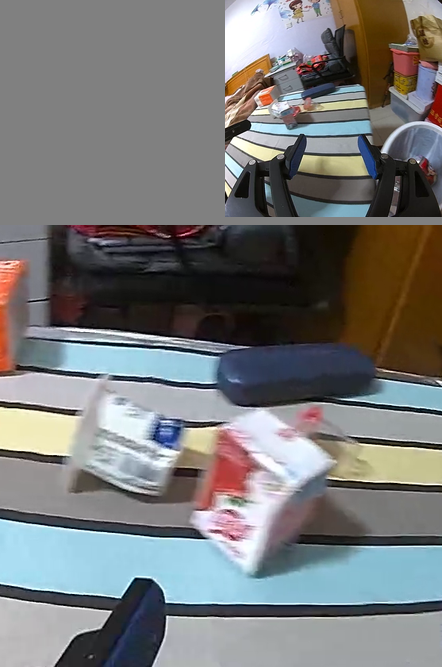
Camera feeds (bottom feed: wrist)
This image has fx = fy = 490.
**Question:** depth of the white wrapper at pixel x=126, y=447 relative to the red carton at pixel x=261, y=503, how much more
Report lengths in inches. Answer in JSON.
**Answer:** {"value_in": 1.5}

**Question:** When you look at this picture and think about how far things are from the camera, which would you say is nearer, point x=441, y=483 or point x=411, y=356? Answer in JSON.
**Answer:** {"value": "point x=441, y=483"}

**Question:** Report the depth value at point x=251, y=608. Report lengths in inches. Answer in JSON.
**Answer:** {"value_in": 9.4}

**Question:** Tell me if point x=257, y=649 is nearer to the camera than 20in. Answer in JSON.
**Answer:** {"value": true}

